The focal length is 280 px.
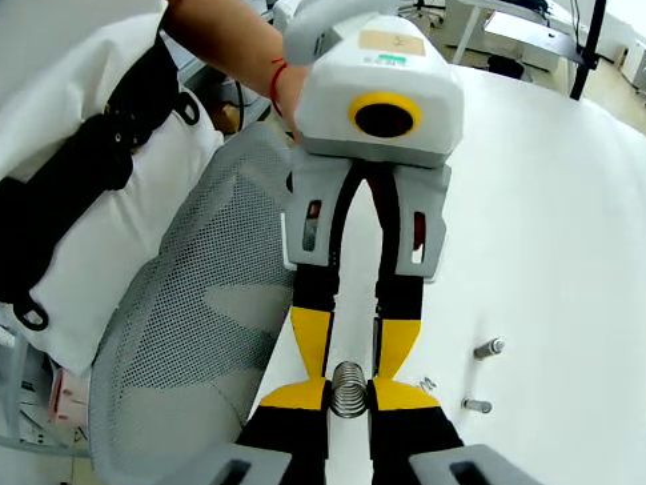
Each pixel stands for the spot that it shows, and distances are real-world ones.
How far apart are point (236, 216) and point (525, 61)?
9.912 ft

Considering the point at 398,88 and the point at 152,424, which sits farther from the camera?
the point at 152,424

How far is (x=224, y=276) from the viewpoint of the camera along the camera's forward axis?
1.001 feet

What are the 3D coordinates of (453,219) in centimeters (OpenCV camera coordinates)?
(16.9, -3.1, 33.7)

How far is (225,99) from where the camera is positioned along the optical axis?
1.560 metres

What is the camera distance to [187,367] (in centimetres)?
26.2

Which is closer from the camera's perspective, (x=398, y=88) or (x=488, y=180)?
(x=398, y=88)

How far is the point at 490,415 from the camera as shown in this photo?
0.705 feet

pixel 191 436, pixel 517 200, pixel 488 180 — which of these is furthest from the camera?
pixel 488 180

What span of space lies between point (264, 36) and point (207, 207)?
0.599 ft

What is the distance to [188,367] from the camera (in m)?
0.264

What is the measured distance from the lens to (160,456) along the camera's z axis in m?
0.192

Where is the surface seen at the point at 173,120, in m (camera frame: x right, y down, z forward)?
(-0.130, -0.104, 0.201)

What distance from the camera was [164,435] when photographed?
8.23 inches

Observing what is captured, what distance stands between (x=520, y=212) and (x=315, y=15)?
1.194 ft

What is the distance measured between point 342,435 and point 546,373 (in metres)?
0.238

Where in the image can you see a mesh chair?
(185, 317)

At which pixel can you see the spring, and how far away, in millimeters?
(346,389), 106 millimeters

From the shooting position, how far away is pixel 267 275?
338mm
